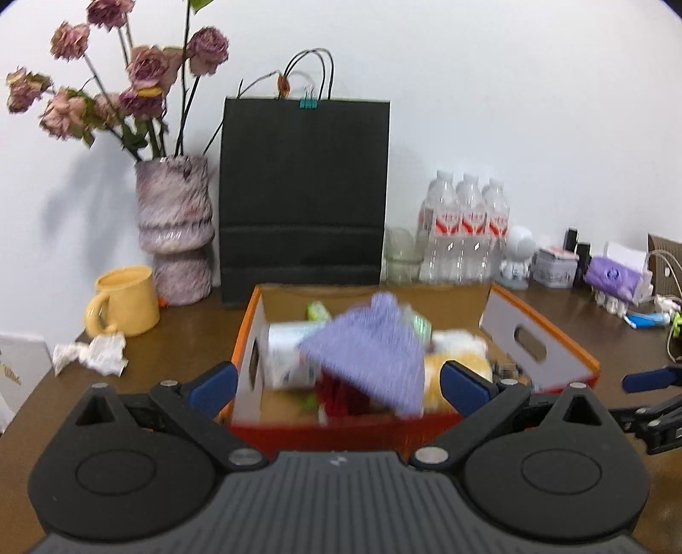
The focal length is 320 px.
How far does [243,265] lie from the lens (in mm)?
474

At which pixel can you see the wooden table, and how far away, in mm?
(192, 337), 399 mm

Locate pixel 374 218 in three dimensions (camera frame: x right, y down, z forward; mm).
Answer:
(53, -103, 482)

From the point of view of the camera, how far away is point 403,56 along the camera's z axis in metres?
0.494

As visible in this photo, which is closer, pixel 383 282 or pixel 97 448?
pixel 97 448

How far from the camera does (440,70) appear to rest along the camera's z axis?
0.512 meters

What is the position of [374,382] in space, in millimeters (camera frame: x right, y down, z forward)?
(24, 65, 207)

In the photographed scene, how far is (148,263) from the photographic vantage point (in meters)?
0.554

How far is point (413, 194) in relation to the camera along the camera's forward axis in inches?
23.74

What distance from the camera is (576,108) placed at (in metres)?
0.569

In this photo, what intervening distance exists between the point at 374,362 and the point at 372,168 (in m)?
0.326

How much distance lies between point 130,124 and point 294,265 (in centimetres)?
37.0

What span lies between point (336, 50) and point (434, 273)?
482mm

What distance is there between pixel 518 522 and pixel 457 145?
2.182 feet

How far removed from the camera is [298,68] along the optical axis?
47.9 centimetres

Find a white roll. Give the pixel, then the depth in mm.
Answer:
[286,354], 289 mm

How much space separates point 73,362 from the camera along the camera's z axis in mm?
302

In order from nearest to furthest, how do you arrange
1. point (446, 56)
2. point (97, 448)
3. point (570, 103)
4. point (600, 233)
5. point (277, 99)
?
point (97, 448) → point (277, 99) → point (446, 56) → point (570, 103) → point (600, 233)

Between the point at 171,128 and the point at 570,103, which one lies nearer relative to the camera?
the point at 171,128
